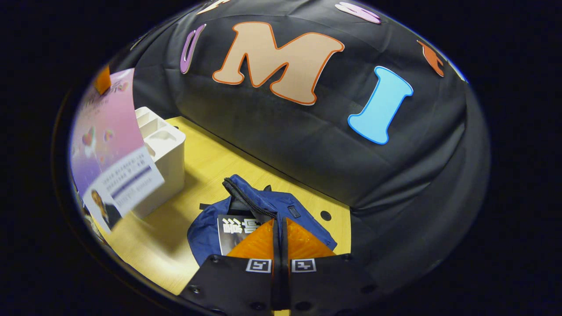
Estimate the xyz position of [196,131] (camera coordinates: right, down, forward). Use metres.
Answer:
(-0.439, -0.178, 0.614)

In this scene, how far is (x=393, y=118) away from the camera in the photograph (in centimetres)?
29.1

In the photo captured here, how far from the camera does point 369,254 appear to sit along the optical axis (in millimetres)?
460

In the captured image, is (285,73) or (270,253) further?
(285,73)

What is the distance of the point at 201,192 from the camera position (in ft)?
1.230

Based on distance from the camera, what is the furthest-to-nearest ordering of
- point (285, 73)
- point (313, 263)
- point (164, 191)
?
point (285, 73) > point (164, 191) > point (313, 263)

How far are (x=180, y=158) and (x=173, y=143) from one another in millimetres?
49

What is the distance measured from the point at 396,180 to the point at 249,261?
534 millimetres

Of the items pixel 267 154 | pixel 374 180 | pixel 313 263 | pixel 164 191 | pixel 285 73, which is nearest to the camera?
pixel 313 263

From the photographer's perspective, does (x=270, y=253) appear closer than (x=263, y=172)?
Yes

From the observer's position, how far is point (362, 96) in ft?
0.978

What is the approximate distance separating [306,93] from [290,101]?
0.181 ft

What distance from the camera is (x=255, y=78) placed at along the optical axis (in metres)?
0.357

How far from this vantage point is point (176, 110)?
53.4 cm

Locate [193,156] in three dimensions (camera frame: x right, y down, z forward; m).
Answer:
(-0.346, -0.024, 0.477)

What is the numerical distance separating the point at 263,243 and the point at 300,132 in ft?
1.256

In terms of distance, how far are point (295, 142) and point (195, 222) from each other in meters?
0.396

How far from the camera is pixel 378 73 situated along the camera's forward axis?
24.2 cm

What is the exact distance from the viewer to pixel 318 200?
21.38 inches

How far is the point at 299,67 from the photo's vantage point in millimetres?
301

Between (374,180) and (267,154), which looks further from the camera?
(267,154)

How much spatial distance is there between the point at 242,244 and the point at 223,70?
53.3cm

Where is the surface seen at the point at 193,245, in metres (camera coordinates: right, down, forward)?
(-0.198, 0.214, 0.214)
